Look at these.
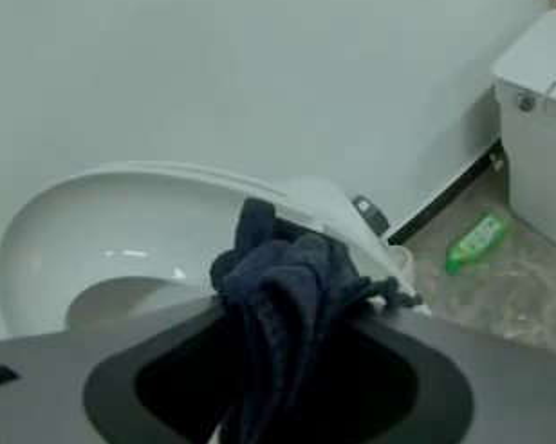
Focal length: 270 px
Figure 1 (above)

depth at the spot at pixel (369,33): 42 cm
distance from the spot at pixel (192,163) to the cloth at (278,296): 42 cm
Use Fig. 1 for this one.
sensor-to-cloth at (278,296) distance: 9 cm
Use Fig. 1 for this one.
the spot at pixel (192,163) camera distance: 47 cm
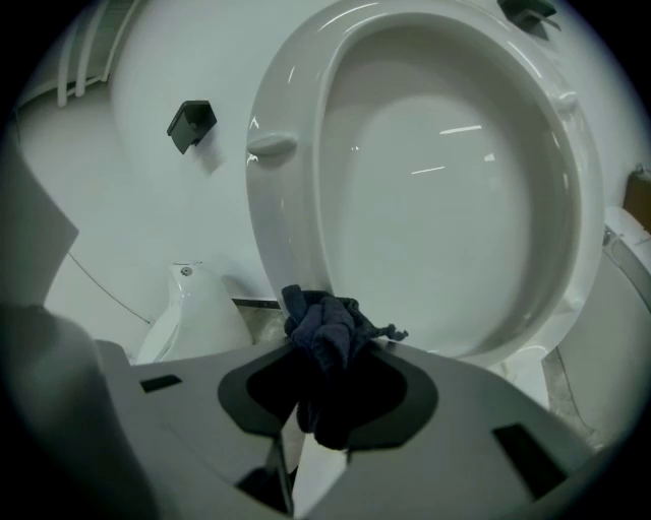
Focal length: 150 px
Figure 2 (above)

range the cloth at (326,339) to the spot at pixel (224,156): 68 cm
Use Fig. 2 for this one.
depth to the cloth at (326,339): 8 cm
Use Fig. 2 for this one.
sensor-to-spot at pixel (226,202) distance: 57 cm
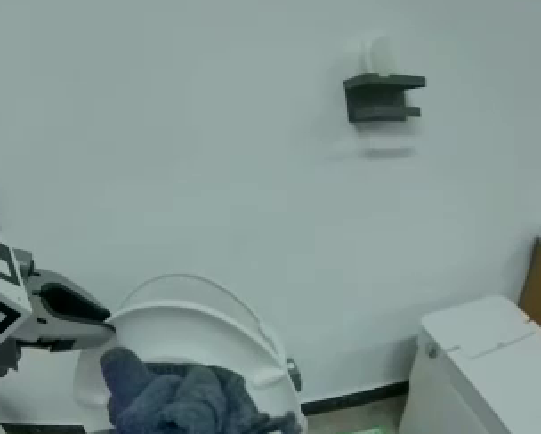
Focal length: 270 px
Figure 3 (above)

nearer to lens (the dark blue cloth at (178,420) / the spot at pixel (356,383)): the dark blue cloth at (178,420)
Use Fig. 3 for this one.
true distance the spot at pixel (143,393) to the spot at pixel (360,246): 78 cm
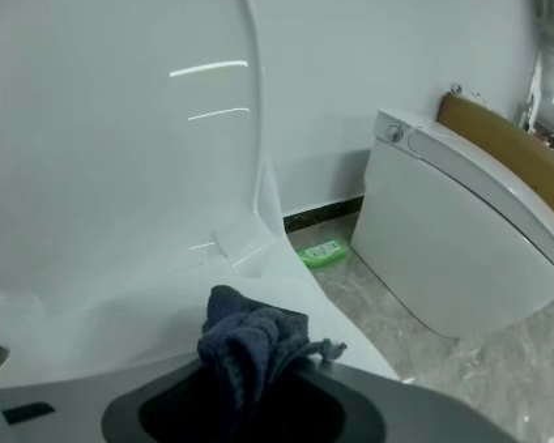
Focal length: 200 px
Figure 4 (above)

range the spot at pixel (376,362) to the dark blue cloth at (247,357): 10 cm
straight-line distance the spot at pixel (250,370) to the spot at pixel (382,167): 64 cm
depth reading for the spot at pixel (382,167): 57 cm
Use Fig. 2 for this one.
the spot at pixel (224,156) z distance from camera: 44 cm
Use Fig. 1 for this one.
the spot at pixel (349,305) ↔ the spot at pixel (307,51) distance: 45 cm
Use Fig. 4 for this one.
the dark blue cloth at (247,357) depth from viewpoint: 8 cm
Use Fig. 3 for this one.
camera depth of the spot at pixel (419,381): 73 cm
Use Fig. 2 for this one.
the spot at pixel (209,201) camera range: 58 cm
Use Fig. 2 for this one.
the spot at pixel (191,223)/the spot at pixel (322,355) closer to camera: the spot at pixel (322,355)
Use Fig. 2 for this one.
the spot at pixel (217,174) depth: 49 cm
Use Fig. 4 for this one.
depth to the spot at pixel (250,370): 7 cm
